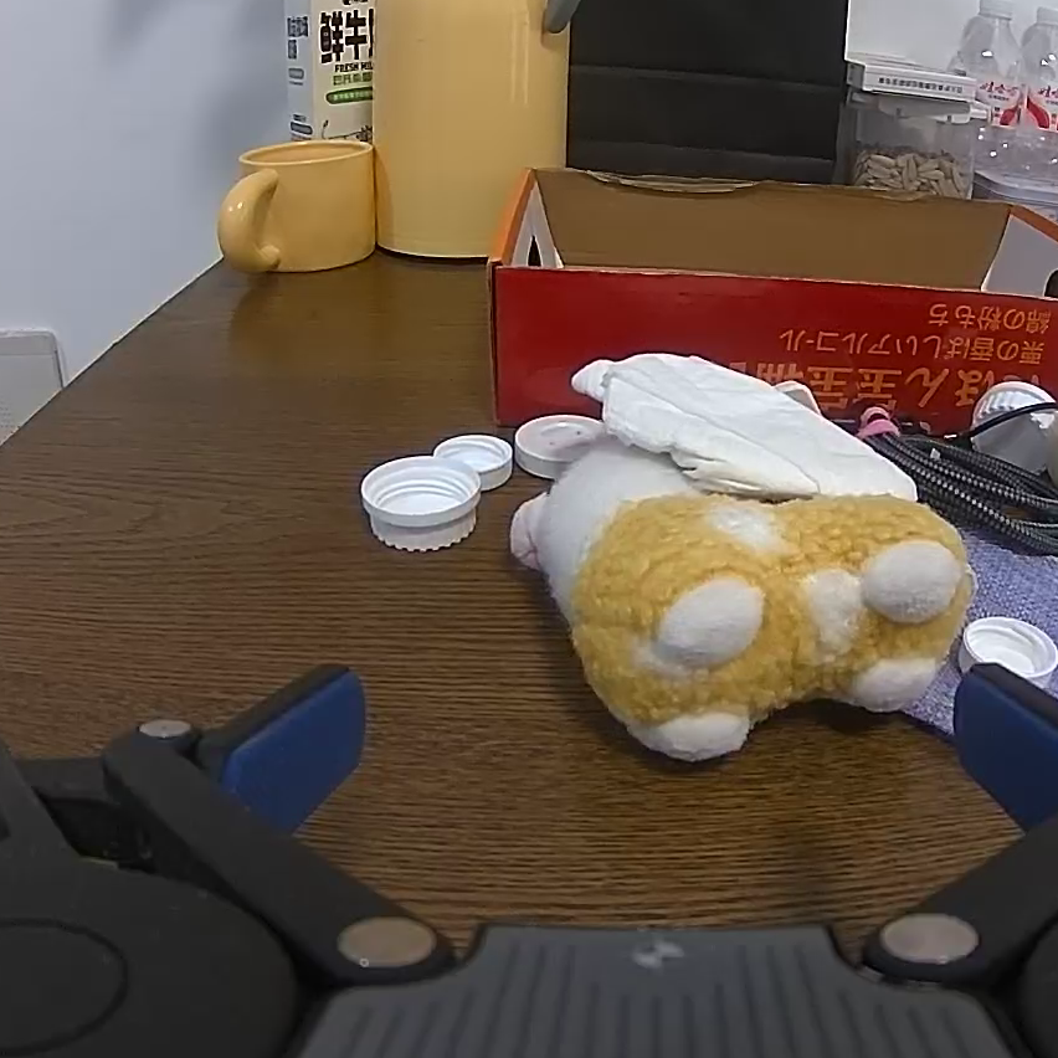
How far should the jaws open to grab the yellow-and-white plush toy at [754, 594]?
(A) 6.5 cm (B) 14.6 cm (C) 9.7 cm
A
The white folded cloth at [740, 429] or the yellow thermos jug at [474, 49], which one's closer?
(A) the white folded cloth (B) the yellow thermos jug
A
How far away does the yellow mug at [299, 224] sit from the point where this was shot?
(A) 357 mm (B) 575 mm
B
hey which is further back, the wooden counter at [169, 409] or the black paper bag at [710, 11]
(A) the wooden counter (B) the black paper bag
B
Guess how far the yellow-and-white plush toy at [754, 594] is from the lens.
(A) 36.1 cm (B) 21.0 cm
B
